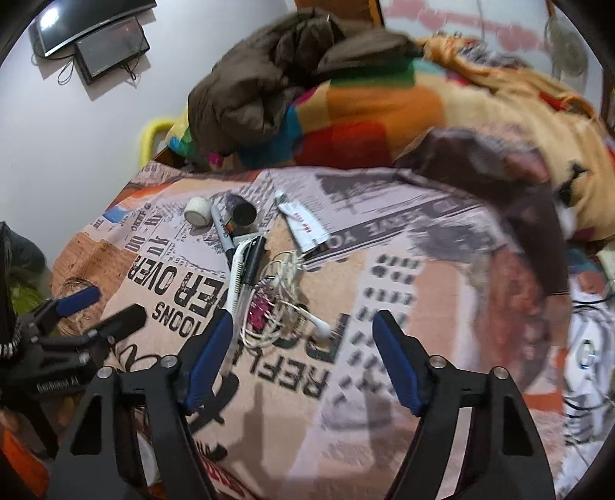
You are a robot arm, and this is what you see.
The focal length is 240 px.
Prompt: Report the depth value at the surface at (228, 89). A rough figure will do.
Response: 276 mm.

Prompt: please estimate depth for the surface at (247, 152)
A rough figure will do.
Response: 445 mm.

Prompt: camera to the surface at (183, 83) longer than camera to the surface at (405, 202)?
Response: Yes.

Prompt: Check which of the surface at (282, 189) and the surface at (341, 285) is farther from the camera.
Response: The surface at (282, 189).

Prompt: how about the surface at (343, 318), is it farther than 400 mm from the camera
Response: No.

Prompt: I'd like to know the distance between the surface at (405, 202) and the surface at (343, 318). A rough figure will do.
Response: 144 mm.

